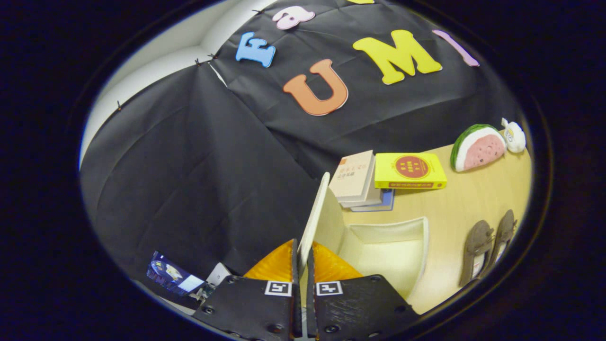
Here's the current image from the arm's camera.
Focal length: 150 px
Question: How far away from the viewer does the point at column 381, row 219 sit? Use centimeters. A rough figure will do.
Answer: Roughly 46cm.

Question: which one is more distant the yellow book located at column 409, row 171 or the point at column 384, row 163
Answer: The point at column 384, row 163 sits farther back.

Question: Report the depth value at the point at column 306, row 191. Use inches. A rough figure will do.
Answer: 41in, roughly.

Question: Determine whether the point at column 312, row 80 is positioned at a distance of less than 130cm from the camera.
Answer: yes

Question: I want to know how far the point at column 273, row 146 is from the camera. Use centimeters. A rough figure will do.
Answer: About 96cm from the camera.

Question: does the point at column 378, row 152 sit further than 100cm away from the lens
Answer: no

